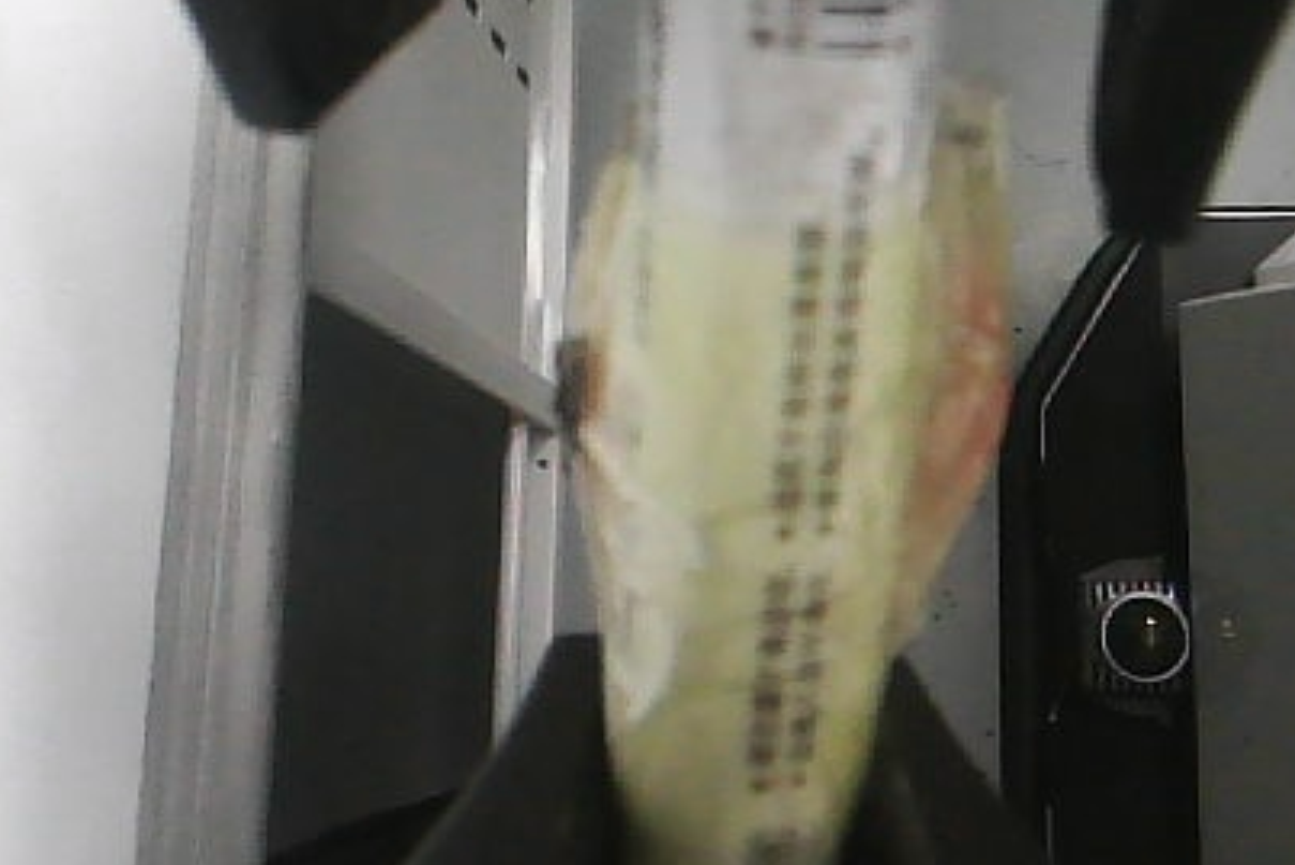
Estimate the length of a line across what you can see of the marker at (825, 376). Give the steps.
True span ≈ 2.8 cm
Endpoints: (567, 376), (1007, 376)
Span in the image = 1007 - 567 = 440 px
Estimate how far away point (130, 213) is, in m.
0.259
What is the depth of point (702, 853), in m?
0.095
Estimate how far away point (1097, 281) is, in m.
1.044
